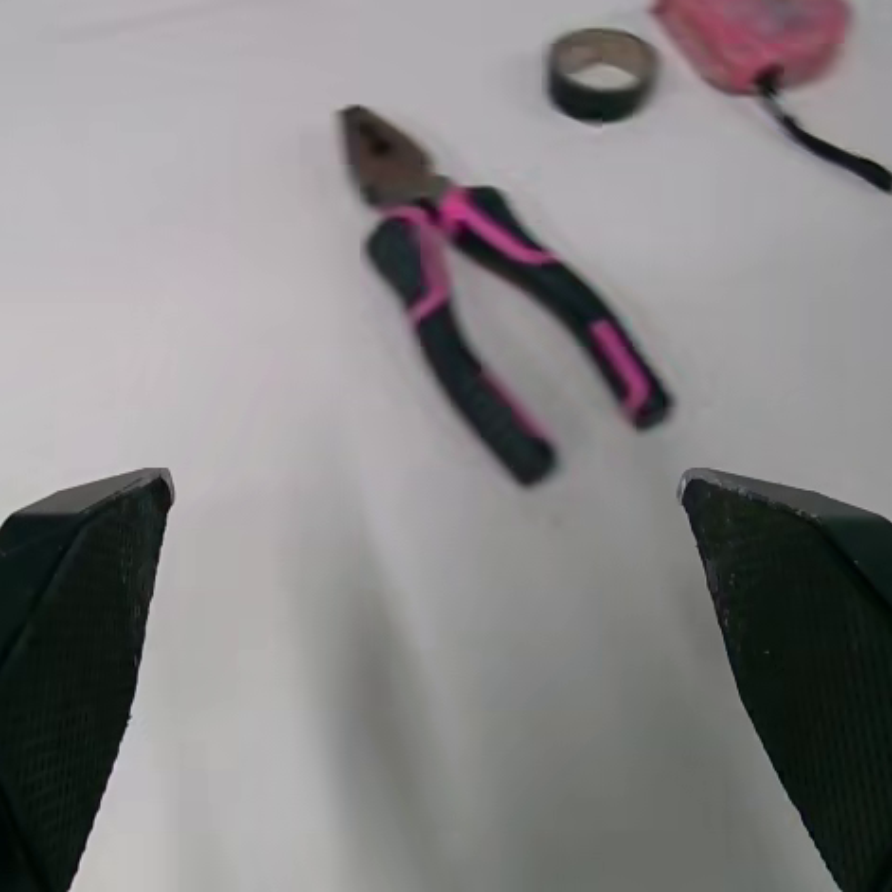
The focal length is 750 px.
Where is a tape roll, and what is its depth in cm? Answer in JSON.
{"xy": [589, 48], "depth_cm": 29.0}
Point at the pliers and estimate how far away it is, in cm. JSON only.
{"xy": [425, 209], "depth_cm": 23.3}
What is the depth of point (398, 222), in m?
0.23
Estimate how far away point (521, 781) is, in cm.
15.8
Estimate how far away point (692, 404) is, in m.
0.21
